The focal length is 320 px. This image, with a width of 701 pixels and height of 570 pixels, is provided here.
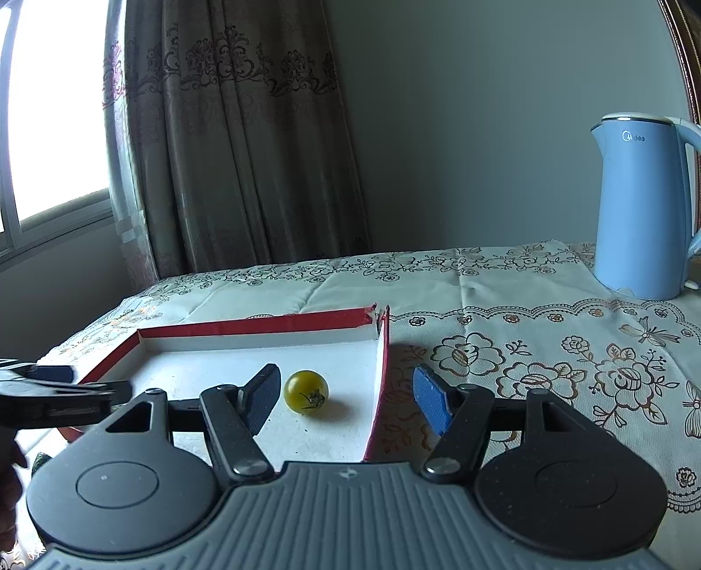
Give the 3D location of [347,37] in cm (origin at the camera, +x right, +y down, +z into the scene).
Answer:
(0.0, -103.3, 104.3)

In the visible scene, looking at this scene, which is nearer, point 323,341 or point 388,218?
point 323,341

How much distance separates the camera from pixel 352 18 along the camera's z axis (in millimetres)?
990

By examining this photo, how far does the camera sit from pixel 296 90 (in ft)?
3.40

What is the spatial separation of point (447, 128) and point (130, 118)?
97.6 cm

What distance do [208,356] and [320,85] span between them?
3.878 feet

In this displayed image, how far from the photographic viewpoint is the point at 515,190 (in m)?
0.92

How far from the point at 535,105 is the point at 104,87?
129.7 centimetres

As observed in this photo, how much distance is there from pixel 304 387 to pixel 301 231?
0.94m

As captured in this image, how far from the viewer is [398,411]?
0.23 metres

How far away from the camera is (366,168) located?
124.4 cm

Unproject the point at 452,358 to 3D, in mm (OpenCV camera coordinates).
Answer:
(94, 60, 279)

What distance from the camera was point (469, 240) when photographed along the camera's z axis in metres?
1.09

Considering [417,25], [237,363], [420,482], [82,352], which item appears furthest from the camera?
[417,25]

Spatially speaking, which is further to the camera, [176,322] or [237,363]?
[176,322]

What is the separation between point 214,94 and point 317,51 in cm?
56.1

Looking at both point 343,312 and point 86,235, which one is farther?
point 86,235

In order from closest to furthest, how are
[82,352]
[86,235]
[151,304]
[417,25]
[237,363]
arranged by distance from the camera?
1. [237,363]
2. [82,352]
3. [151,304]
4. [86,235]
5. [417,25]

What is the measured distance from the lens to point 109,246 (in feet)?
2.58

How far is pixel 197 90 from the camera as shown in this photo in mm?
743

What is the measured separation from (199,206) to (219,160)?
0.16 meters

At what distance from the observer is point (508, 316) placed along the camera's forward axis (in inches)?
12.72

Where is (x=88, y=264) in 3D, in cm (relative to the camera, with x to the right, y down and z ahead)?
(-76.4, -7.8, 74.4)
